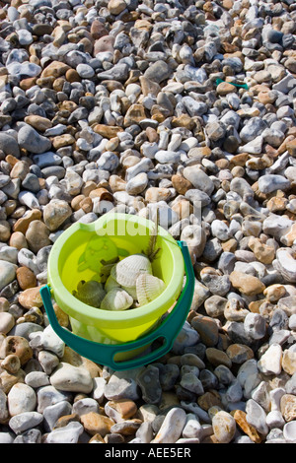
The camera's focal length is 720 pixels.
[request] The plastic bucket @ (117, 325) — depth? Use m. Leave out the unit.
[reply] 0.85
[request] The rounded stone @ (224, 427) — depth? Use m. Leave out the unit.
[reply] 0.87
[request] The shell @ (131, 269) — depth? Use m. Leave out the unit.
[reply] 0.96
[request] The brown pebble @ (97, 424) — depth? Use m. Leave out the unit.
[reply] 0.88
